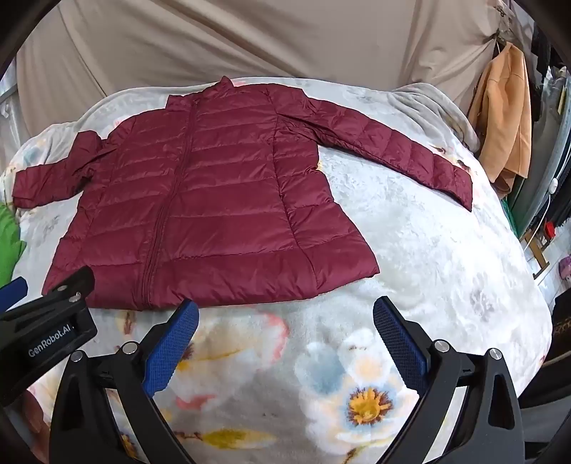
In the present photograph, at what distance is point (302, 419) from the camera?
161 mm

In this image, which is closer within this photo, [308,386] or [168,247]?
[308,386]

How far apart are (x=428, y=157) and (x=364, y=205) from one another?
22.9 centimetres

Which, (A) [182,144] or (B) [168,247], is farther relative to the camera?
(A) [182,144]

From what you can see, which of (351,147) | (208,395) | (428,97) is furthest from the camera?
(428,97)

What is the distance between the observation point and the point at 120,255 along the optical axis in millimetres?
217

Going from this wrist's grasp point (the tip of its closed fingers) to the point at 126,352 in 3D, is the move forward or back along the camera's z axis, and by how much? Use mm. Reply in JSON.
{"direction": "back", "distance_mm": 71}

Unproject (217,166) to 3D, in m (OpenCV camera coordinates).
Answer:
(-0.106, -0.113, 0.318)

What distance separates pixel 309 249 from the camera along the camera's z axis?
0.827ft

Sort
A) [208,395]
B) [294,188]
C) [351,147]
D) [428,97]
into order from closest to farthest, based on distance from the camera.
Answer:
1. [208,395]
2. [294,188]
3. [351,147]
4. [428,97]

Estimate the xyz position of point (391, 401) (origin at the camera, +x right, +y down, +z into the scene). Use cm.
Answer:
(11.3, 17.3, 17.0)

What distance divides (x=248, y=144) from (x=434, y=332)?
15.60 inches

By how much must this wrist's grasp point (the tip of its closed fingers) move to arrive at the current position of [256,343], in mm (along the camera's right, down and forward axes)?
(-30, 66, 73)

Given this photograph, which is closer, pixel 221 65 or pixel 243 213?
pixel 243 213

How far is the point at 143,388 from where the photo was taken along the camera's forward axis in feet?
0.148

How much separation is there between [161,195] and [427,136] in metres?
0.610

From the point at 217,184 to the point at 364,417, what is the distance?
1.135ft

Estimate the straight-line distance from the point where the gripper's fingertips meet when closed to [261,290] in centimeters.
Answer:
9.1

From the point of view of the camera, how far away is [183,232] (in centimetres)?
24.8

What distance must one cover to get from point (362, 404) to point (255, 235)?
0.740ft

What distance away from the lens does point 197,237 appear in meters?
0.246

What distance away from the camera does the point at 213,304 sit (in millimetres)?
214

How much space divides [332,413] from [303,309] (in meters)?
0.117

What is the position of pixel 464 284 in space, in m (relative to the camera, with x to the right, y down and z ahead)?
(0.265, 0.066, 0.246)

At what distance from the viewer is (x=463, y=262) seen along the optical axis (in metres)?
0.268

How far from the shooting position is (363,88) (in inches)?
21.44

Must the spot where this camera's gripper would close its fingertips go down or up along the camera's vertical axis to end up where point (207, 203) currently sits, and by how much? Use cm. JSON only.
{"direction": "up", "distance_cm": 8.4}
